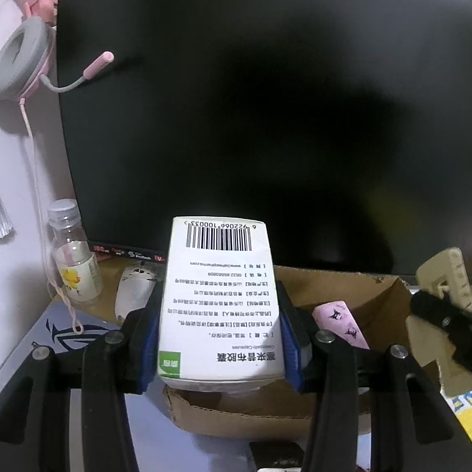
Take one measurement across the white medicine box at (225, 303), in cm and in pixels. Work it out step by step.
Physical size: about 4.5 cm
Endpoints: (161, 302), (278, 304)
Size in pixels = sqrt((278 - 161)^2 + (304 - 302)^2) = 117 px
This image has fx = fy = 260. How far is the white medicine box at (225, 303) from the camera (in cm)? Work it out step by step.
Depth = focal length * physical size / size in pixels = 260 * 4.5 / 117 = 10.0 cm
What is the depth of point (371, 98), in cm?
15.4
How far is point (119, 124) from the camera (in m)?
0.190
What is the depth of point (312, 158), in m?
0.191
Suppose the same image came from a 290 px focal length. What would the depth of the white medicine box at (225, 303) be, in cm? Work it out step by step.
Depth = focal length * physical size / size in pixels = 290 * 4.5 / 117 = 11.2 cm
